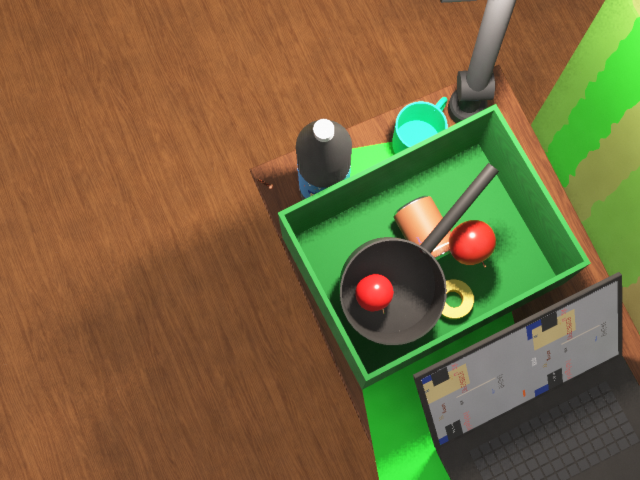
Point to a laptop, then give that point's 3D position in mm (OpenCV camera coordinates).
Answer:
(540, 397), at (371, 265, 1609)

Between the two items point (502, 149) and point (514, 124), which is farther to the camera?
point (514, 124)

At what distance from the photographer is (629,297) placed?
2.18 m

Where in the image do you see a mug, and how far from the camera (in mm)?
[418,123], 1731 mm

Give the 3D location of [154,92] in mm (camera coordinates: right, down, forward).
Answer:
(-433, -386, 2498)

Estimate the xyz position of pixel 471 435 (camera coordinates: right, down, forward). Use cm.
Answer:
(25.3, 32.6, 159.5)

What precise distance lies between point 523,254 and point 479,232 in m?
0.17

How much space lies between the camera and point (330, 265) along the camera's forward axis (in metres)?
1.67

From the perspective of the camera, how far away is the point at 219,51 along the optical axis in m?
2.52

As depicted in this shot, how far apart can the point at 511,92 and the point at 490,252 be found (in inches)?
13.93

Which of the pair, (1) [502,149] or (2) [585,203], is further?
(2) [585,203]

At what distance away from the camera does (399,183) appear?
170.7 centimetres

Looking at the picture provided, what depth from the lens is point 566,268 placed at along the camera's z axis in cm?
159.6

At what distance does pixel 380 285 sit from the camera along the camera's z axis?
60.89 inches

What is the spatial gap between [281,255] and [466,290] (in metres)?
0.83

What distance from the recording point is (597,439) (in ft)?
5.22

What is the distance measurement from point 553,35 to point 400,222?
3.720 feet

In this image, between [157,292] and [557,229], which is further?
[157,292]

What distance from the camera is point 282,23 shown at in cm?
254.1
